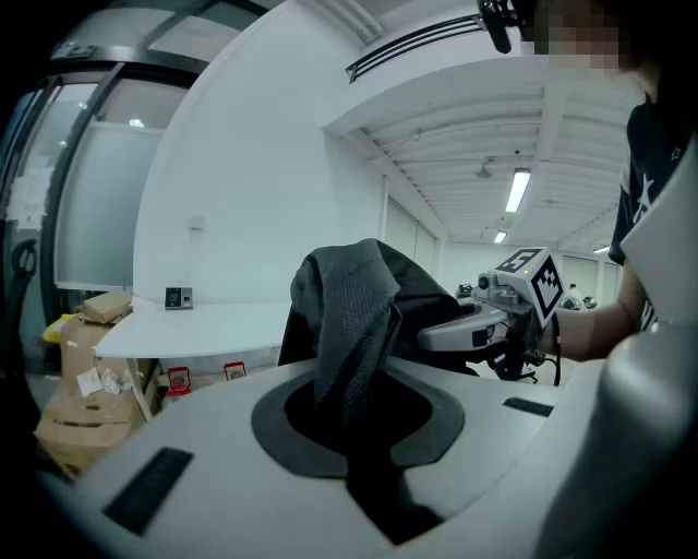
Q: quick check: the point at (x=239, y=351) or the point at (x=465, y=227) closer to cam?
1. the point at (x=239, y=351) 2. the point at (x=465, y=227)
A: 1.
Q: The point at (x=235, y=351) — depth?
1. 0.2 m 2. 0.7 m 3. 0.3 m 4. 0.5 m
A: 4.
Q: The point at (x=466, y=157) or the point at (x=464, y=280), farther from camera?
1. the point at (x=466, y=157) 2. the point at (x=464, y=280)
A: 2.
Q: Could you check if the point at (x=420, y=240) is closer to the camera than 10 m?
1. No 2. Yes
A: 2.
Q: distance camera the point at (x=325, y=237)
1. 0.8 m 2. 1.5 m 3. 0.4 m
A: 2.
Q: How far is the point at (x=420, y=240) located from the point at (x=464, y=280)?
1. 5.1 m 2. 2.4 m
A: 2.
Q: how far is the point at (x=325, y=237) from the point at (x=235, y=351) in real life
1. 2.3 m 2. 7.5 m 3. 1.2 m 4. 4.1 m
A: 3.
